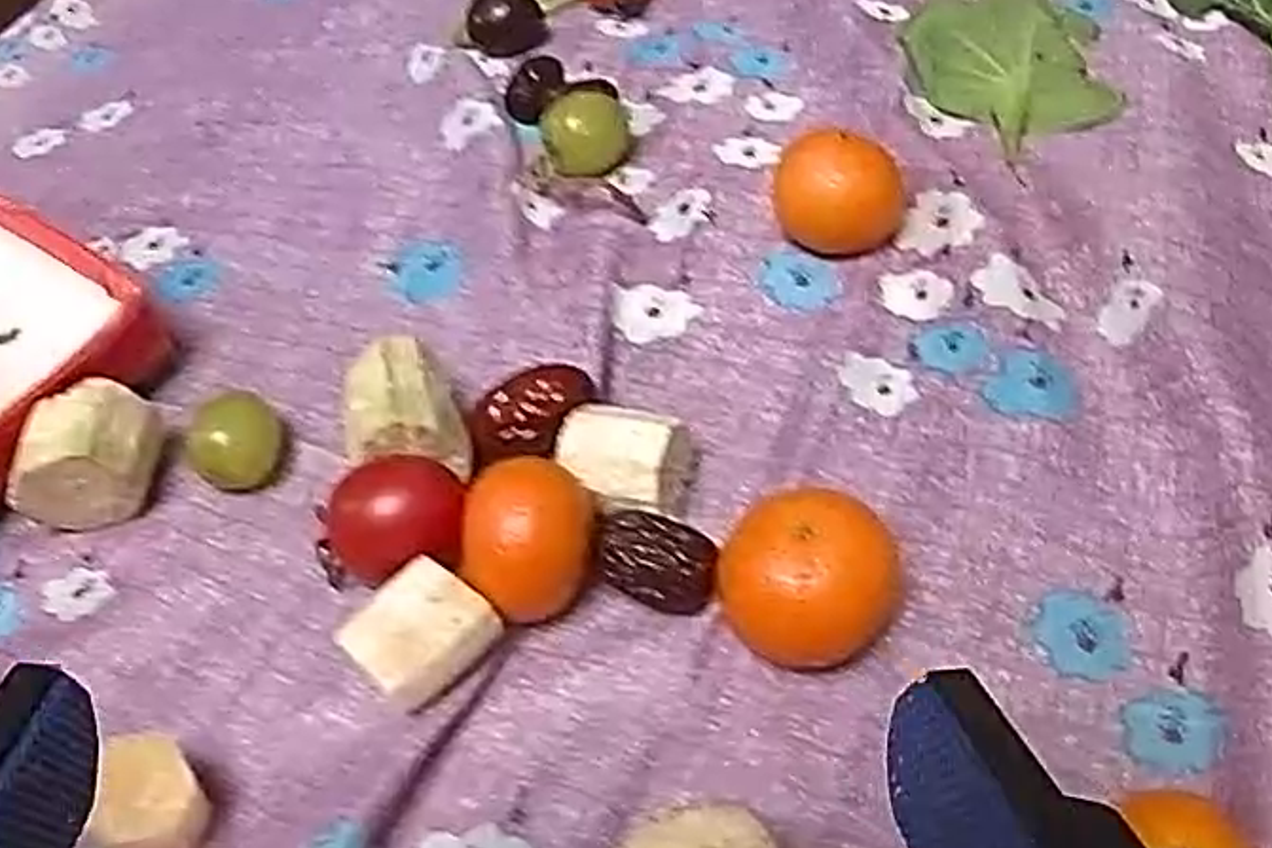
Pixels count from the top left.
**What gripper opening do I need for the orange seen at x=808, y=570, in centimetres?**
3.6 centimetres

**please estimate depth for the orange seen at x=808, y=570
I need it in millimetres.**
212 millimetres

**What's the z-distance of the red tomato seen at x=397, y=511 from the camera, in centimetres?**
24.9 centimetres

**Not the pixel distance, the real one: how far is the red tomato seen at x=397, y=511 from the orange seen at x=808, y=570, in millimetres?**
88 millimetres

